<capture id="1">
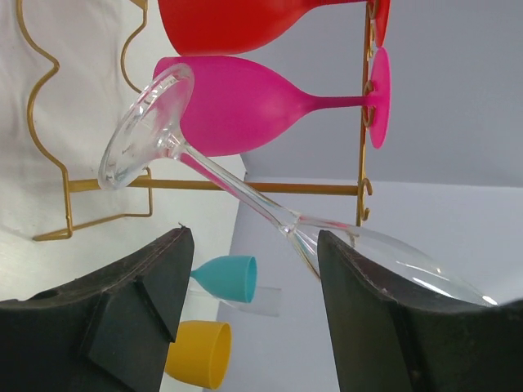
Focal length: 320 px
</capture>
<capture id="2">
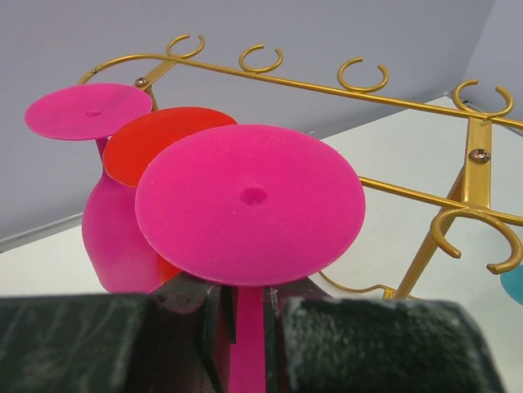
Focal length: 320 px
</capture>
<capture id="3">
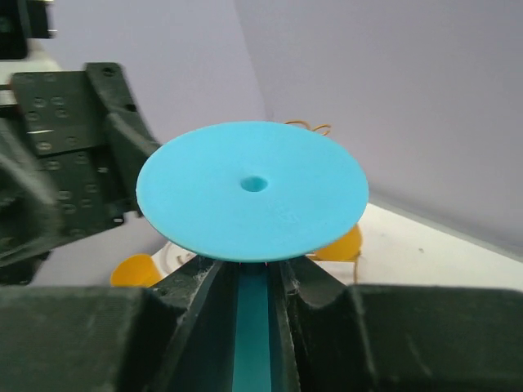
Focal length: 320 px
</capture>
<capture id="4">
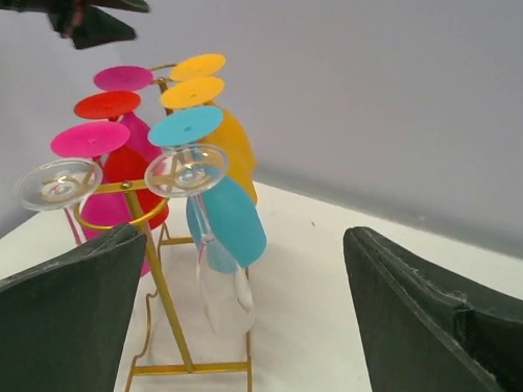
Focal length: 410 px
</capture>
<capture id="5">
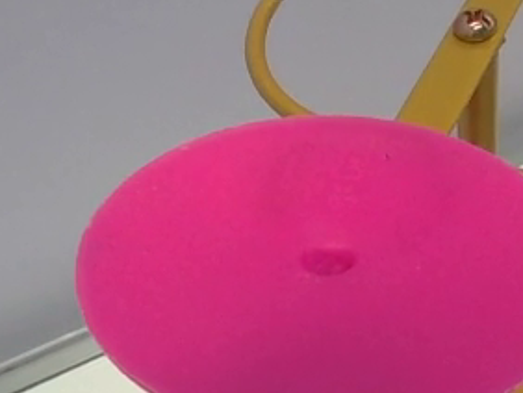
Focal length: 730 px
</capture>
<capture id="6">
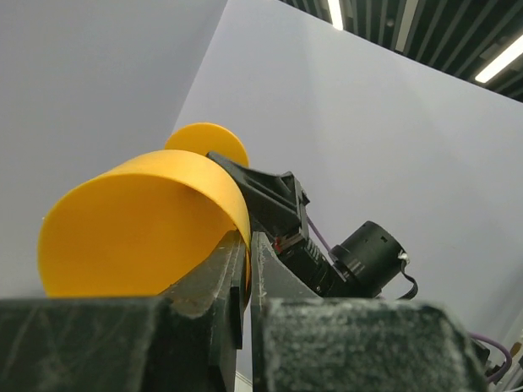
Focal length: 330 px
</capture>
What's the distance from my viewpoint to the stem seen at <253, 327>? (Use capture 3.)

roughly 102 mm

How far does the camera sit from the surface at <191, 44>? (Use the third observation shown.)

roughly 756 mm

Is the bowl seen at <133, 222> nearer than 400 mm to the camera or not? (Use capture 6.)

yep

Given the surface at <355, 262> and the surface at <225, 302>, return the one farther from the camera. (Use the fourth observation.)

the surface at <225, 302>

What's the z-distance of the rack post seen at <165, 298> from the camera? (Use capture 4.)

roughly 425 mm

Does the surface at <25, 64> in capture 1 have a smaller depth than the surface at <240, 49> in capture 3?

yep

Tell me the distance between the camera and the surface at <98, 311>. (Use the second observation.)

roughly 33 mm

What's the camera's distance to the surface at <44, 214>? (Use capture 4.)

roughly 834 mm

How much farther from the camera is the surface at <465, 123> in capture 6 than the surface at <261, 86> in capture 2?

197 mm

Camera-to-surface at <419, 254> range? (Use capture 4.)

roughly 701 mm

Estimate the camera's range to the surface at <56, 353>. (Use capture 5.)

roughly 560 mm

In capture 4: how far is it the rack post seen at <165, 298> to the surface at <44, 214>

roughly 543 mm

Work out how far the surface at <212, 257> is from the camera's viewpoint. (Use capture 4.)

roughly 398 mm

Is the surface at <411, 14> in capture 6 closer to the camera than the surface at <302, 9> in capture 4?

nope

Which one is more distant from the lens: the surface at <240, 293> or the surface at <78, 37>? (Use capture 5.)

the surface at <78, 37>

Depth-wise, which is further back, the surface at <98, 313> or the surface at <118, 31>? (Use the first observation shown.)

the surface at <118, 31>

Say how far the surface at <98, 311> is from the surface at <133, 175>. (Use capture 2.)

roughly 136 mm

